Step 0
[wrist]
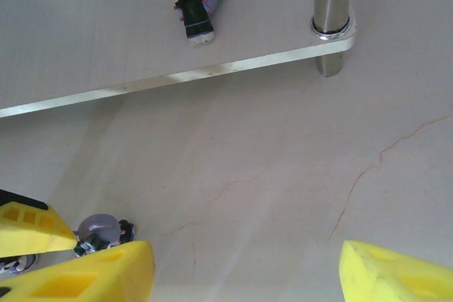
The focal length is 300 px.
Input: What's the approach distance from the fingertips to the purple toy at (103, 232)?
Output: 0.129 meters
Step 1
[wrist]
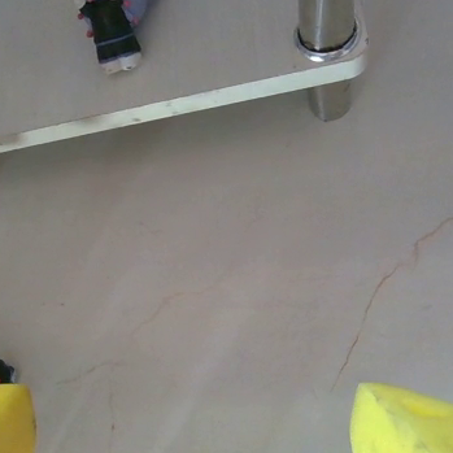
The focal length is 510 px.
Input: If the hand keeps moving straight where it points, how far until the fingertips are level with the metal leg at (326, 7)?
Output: 0.171 meters
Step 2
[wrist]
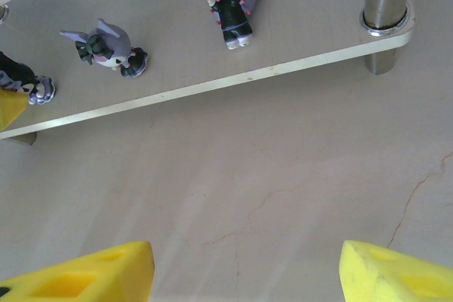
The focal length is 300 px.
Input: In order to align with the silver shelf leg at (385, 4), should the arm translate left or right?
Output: right
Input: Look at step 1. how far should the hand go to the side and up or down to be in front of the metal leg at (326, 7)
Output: right by 0.058 meters and up by 0.059 meters
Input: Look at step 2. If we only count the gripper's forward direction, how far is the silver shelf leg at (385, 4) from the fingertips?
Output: 0.136 meters
